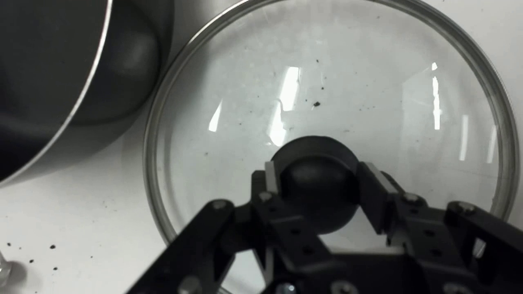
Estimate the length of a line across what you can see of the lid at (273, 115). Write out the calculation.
Physical size ≈ 25.1 cm
Endpoints: (147, 124), (507, 100)
Apparent size = √((507 − 147)² + (124 − 100)²) = 361 px
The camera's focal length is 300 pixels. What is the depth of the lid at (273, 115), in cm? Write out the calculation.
Depth = focal length × physical size ÷ apparent size = 300 × 25.1 ÷ 361 = 20.9 cm
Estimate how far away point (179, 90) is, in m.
0.24
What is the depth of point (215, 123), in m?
0.24
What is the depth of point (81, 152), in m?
0.18
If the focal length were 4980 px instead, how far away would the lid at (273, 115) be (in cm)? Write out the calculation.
Depth = focal length × physical size ÷ apparent size = 4980 × 25.1 ÷ 361 = 346.3 cm
